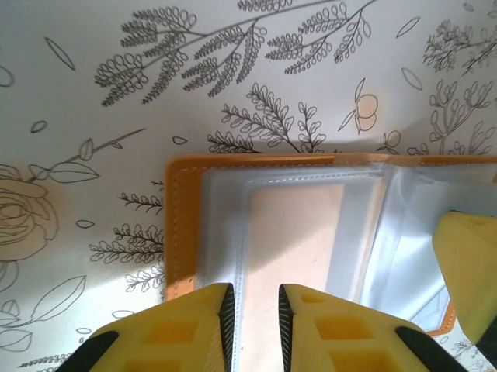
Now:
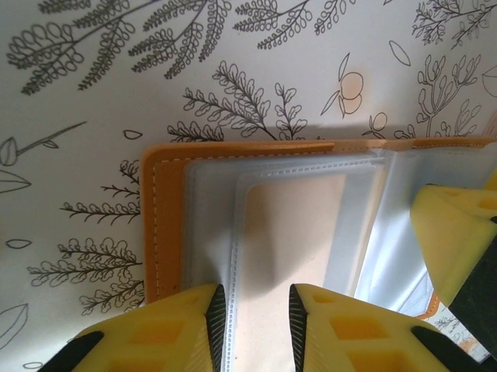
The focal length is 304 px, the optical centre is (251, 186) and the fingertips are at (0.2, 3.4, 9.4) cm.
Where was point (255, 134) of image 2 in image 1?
[279, 145]
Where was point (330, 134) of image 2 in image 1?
[346, 148]
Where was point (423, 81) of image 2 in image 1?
[435, 104]
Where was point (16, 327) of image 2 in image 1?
[75, 295]
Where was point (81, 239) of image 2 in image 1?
[132, 224]
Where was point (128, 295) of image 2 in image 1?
[164, 278]
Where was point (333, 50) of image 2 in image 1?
[350, 75]
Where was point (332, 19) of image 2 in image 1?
[350, 50]
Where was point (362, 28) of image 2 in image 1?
[376, 57]
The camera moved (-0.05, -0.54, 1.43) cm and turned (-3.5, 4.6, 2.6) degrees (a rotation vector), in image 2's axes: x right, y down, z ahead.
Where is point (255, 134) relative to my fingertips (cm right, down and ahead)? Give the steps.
Same point in image 1: (279, 145)
Lens distortion: small
Without the rotation = (279, 145) rotated by (3.5, -4.6, -2.6) degrees = (252, 125)
Disparity in y = 125 - 134 = -9 px, too small to triangulate
Depth by eye: about 8.9 cm
Right of the camera = (x - centre x) * depth / focal length = (255 - 251) * 8.9 / 304 = 0.1 cm
Down from the camera = (y - centre y) * depth / focal length = (134 - 186) * 8.9 / 304 = -1.5 cm
Offset = (right, down, depth) - fingertips = (0.1, -1.5, 8.9) - (0.2, 3.4, 9.4) = (-0.1, -4.9, -0.5) cm
Between the fingers? no
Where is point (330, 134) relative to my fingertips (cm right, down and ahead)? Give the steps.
Same point in image 1: (346, 148)
Lens distortion: small, but there's too little parallax to triangulate reliably
Depth by eye: about 10.1 cm
Right of the camera = (x - centre x) * depth / focal length = (330 - 251) * 10.1 / 304 = 2.6 cm
Down from the camera = (y - centre y) * depth / focal length = (134 - 186) * 10.1 / 304 = -1.7 cm
Offset = (right, down, depth) - fingertips = (2.6, -1.7, 10.1) - (0.2, 3.4, 9.4) = (2.4, -5.1, 0.7) cm
Between the fingers? no
